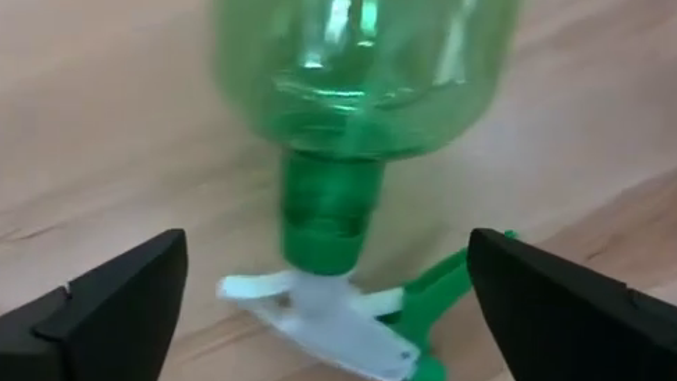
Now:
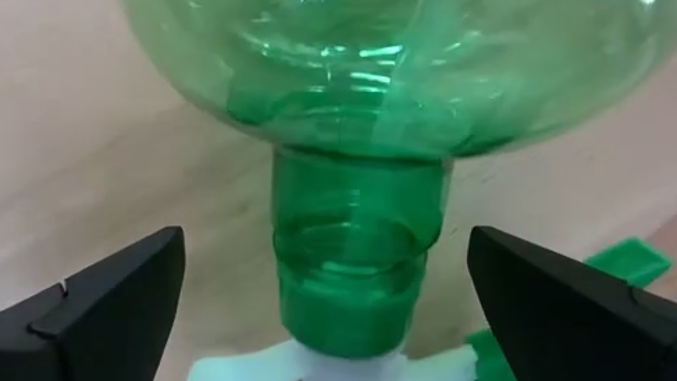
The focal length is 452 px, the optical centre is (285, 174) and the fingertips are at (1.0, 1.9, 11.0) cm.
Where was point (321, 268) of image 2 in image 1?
[308, 221]
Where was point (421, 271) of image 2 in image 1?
[367, 224]
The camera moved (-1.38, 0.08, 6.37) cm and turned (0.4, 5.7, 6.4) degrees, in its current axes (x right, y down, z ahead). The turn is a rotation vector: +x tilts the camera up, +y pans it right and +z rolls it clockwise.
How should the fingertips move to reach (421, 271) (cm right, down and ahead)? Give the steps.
Match in image 1: (367, 224)
Lens distortion: small
Corrected for the turn = (367, 224) rotated by (-0.4, -5.7, -6.4) degrees = (327, 220)
Parallax in x = 327 - 421 = -94 px
Pixels from centre = 327 - 285 = 42 px
Depth = (focal length * move right - pixels from centre * move ahead) / parallax = (452 * (-1.38) - 42 * 6.37) / (-94) = (-623.76 - 267.54) / (-94) = -891.3 / (-94) = 9.5 cm
Right of the camera = (x - centre x) * depth / focal length = (421 - 285) * 9.5 / 452 = 2.9 cm
Down from the camera = (y - centre y) * depth / focal length = (271 - 174) * 9.5 / 452 = 2.0 cm
Offset = (right, down, depth) - fingertips = (2.9, 2.0, 9.5) - (1.0, 1.9, 11.0) = (1.9, 0.1, -1.5) cm
Between the fingers? yes
